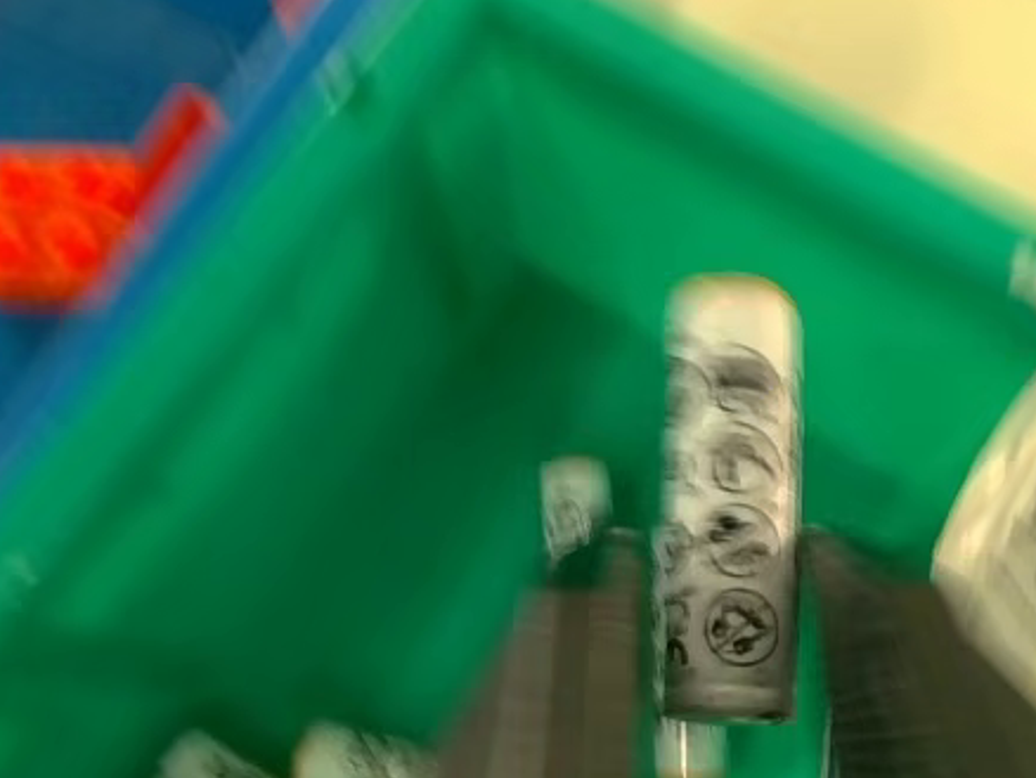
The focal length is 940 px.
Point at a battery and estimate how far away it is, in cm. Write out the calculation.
Pixel: (727, 500)
Edge pixels: (664, 498), (799, 501)
Span in the image = sqrt((799 - 664)**2 + (501 - 498)**2) = 135 px
Real span ~ 1.4 cm
Depth = focal length * real span / span in the image = 940 * 1.4 / 135 = 9.7 cm
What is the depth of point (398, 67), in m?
0.137
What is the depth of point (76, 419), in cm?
12.3
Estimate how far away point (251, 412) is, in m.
0.145
